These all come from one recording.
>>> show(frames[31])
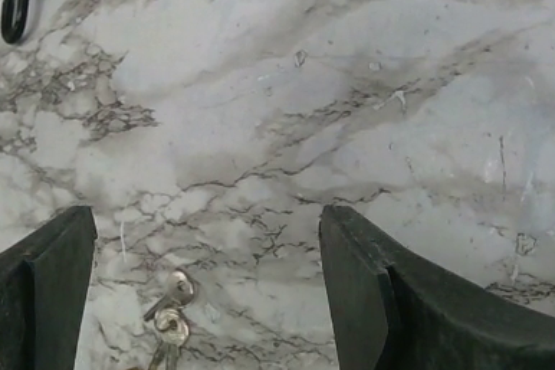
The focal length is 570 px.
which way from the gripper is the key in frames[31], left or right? left
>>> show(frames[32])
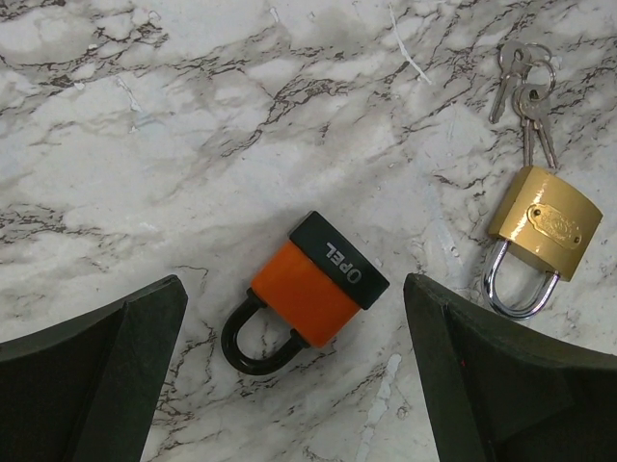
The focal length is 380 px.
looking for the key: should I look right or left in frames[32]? right
